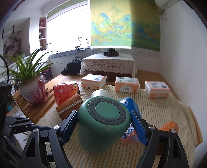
[INFO] the green cup near x=102, y=123 range from camera: 9 cm
[INFO] the spot at pixel x=59, y=49 to the blue-orange cup near x=129, y=107 dist: 297 cm
[INFO] the spot at pixel x=120, y=86 → the green cup near x=102, y=123 length: 28 cm
[INFO] est. distance the spot at pixel x=133, y=102 to the spot at pixel x=165, y=101: 20 cm
[INFO] the spot at pixel x=104, y=53 to the spot at pixel x=143, y=38 straight line: 89 cm
[INFO] the blue-orange cup near x=129, y=107/the spot at pixel x=143, y=38 farther from lens: the spot at pixel x=143, y=38
[INFO] the spot at pixel x=93, y=128/the spot at pixel x=120, y=86 closer to camera: the spot at pixel x=93, y=128
[INFO] distant one of the spot at pixel x=59, y=49, the spot at pixel x=165, y=101: the spot at pixel x=59, y=49
